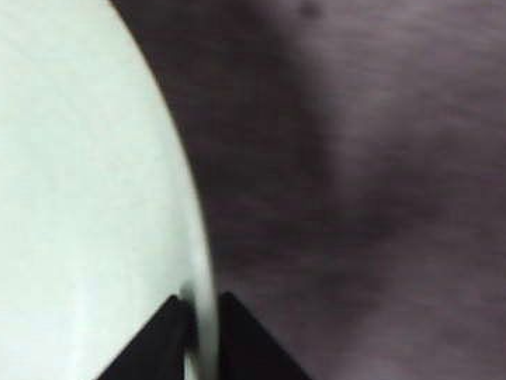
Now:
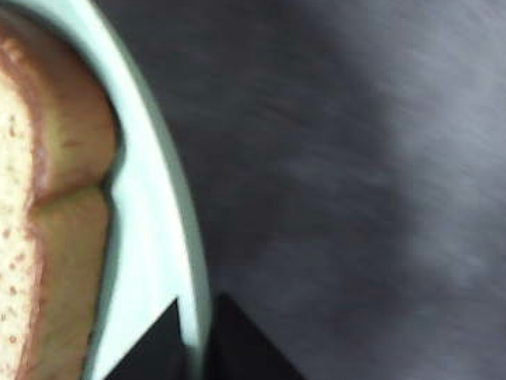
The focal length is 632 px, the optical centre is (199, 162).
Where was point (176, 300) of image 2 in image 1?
moved
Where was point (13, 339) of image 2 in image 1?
out of view
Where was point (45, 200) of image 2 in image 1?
out of view
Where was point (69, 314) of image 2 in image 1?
out of view
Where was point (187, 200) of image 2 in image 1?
moved
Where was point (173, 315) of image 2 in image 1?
on the gripper
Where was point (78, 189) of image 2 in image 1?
out of view
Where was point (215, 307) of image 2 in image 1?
on the gripper
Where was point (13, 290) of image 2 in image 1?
out of view
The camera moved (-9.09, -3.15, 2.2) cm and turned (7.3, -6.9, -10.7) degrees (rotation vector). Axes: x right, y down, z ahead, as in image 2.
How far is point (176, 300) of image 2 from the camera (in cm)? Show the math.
In image 1: it moved, so can't triangulate
Estimated depth ≈ 11.8 cm
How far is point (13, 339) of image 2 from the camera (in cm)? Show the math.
In image 1: out of view, so can't triangulate
Estimated depth ≈ 13.8 cm
